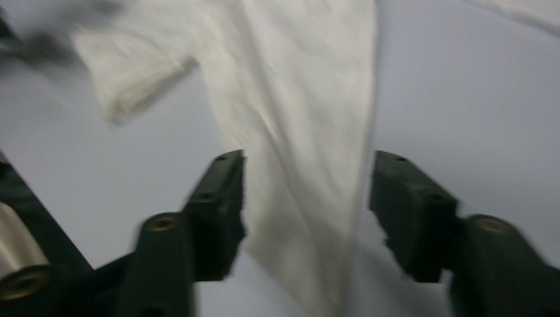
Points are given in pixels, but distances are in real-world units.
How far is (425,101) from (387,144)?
1.40 inches

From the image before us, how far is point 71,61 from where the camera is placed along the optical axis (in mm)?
300

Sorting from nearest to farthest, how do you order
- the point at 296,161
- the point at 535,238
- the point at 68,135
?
1. the point at 535,238
2. the point at 296,161
3. the point at 68,135

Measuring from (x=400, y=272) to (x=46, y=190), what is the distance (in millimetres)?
256

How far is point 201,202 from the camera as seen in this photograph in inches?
2.78

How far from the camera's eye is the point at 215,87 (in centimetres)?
21.9

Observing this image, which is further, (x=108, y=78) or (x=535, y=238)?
(x=108, y=78)

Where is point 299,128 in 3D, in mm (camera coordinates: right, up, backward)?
(12, 18, -181)

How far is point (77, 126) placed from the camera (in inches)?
9.77

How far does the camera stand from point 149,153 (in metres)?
0.208

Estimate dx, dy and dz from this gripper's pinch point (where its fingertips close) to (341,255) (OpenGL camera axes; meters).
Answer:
(0.021, -0.041, -0.028)

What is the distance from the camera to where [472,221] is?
0.219ft

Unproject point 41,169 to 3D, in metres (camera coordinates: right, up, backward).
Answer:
(-0.197, -0.010, -0.236)

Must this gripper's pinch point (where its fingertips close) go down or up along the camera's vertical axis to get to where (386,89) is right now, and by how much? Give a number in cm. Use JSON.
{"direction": "up", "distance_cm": 4.9}

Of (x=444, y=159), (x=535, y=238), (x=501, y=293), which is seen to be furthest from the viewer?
(x=444, y=159)

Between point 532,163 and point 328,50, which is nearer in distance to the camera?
point 532,163

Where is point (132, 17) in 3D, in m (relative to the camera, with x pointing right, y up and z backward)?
(-0.156, 0.149, -0.303)

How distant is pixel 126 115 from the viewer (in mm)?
235

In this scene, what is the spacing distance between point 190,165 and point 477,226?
165mm

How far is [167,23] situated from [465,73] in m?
0.259

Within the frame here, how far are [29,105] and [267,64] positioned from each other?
25.1cm

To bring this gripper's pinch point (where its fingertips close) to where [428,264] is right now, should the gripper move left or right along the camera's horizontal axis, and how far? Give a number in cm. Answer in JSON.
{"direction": "right", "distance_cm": 3.0}

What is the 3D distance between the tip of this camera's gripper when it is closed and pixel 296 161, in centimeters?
5.9

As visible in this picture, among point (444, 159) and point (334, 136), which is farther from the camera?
point (334, 136)

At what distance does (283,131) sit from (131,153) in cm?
11.8

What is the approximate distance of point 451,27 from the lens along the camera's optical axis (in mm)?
184

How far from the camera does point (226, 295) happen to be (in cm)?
14.8
